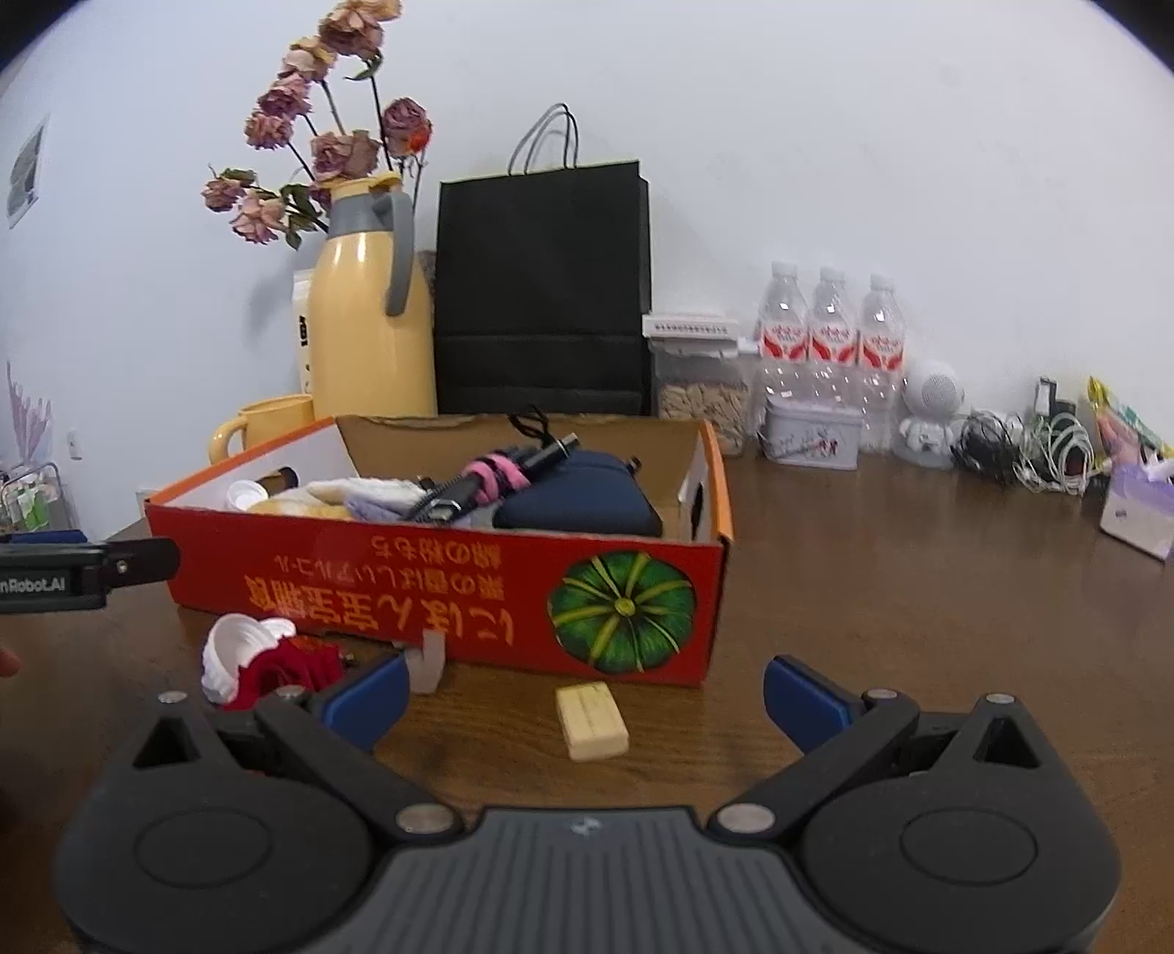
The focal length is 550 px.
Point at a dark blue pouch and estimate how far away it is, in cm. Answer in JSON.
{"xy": [579, 500], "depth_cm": 23.5}
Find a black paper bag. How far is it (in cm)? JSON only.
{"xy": [543, 287], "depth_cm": 57.7}
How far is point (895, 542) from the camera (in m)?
0.372
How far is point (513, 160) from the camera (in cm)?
60.4
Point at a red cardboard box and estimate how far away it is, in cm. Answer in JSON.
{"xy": [456, 595], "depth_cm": 22.8}
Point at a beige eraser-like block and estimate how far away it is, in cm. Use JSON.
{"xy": [591, 720], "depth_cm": 19.6}
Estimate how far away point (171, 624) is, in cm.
26.1
